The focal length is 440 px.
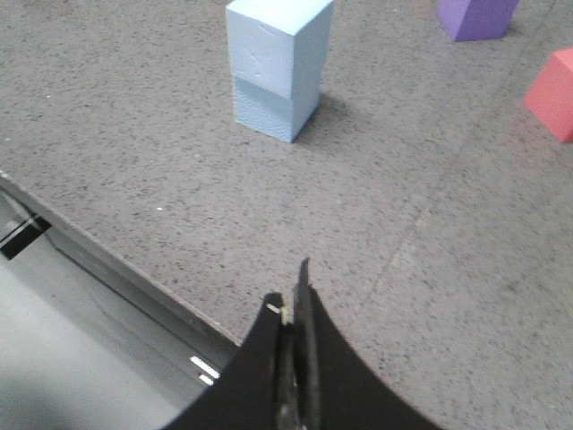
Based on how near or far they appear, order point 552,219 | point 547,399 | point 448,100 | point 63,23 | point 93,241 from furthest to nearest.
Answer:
point 63,23 > point 448,100 > point 552,219 > point 93,241 > point 547,399

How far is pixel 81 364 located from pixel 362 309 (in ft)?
3.39

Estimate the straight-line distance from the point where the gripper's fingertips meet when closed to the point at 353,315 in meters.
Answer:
0.21

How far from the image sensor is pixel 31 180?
374 mm

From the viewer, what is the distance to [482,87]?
0.47 meters

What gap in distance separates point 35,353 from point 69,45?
3.085ft

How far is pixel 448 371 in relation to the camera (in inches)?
11.58

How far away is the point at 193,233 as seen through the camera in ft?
1.15

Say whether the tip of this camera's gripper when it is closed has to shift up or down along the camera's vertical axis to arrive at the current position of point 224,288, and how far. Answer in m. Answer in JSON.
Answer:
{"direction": "down", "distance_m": 0.030}

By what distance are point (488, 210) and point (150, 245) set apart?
0.28 m

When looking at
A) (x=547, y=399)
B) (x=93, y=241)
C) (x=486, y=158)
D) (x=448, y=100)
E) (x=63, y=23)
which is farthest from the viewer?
(x=63, y=23)

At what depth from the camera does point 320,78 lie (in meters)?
0.40

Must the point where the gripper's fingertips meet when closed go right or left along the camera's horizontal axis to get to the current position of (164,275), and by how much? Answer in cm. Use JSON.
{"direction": "left", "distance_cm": 9.1}

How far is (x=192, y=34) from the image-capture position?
0.50 metres

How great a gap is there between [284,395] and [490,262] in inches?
12.47

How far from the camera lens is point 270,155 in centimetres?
40.0

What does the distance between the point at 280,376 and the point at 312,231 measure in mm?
279

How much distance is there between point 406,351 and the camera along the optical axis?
0.30 meters

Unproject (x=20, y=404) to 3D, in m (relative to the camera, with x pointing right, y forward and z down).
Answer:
(-0.631, 1.061, 0.478)

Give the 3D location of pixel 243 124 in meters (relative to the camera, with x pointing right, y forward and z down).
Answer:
(-0.039, 0.421, -0.076)

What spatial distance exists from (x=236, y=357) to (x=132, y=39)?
19.15 inches

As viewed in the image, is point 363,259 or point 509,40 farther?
point 509,40

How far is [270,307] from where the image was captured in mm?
103

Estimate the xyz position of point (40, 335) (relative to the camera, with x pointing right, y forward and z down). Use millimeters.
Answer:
(-632, 1158, 340)

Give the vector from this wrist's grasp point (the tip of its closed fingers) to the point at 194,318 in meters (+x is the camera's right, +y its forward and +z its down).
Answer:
(-0.067, 0.201, 0.050)

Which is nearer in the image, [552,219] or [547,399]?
[547,399]

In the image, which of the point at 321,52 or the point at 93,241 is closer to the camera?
the point at 93,241
